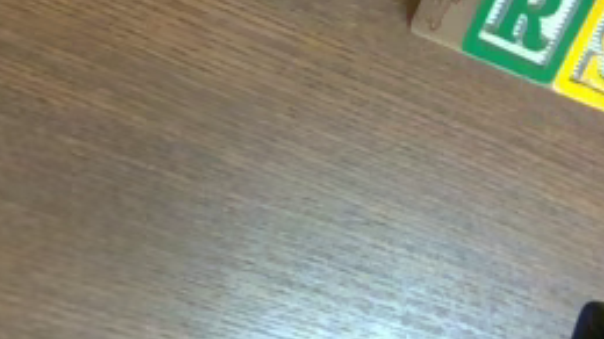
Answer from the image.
Q: Is pixel (110,103) nearer to the point the photo was taken from than pixel (563,186)?
[A] Yes
[B] No
A: [A] Yes
Q: Need depth of pixel (519,282) from the camera.
[A] 28.2 centimetres
[B] 57.7 centimetres
[C] 13.7 centimetres
A: [A] 28.2 centimetres
Q: Compute the depth of pixel (182,196) in camera coordinates.
[A] 23.4 centimetres
[B] 12.9 centimetres
[C] 7.1 centimetres
[D] 3.9 centimetres
A: [A] 23.4 centimetres
